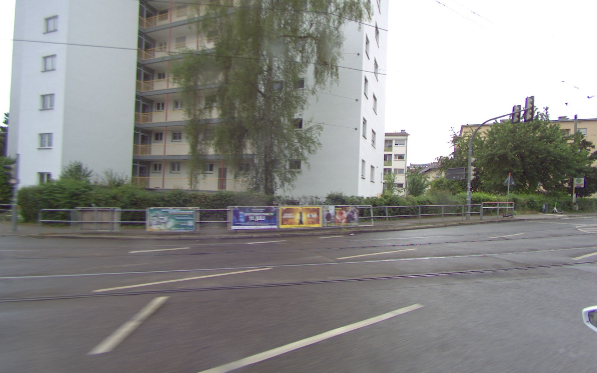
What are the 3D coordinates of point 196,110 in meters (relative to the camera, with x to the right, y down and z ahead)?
(-5.11, -3.68, 15.00)

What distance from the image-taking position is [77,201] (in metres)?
14.9

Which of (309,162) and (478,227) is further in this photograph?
(309,162)

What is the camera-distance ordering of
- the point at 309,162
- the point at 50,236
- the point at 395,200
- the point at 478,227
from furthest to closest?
the point at 309,162
the point at 395,200
the point at 478,227
the point at 50,236

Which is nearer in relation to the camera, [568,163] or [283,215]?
[283,215]

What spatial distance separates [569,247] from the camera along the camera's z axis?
857 cm

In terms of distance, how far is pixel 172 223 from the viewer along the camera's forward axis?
12.1 m

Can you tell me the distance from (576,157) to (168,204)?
125ft

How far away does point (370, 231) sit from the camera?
40.8 ft

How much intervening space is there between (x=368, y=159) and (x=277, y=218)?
42.6 feet

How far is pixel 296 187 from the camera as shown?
21333 millimetres

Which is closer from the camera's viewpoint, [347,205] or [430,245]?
[430,245]

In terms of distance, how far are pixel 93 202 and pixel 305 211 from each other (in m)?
10.4

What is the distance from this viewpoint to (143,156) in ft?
92.2

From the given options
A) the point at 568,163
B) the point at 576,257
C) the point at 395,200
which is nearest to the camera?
the point at 576,257

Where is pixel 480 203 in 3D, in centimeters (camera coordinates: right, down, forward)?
(1136, 90, 1931)

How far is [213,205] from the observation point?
40.1 ft

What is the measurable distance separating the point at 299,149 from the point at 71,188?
11554 mm

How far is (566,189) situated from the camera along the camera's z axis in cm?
3631

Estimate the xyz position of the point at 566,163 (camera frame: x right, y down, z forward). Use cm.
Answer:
(2741, -247, 3163)

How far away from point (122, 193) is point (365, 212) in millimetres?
12139

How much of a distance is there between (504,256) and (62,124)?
87.9ft

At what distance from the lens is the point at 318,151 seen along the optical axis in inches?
818
